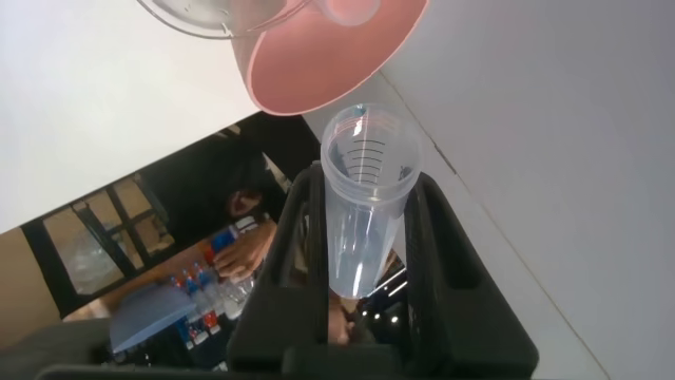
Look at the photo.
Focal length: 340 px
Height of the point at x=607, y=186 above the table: 0.264 meters
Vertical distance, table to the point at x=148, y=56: 0.000 meters
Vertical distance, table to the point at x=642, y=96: 0.215 meters
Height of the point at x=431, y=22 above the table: 0.049 meters
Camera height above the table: 0.192 meters
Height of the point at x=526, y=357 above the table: 0.227 meters
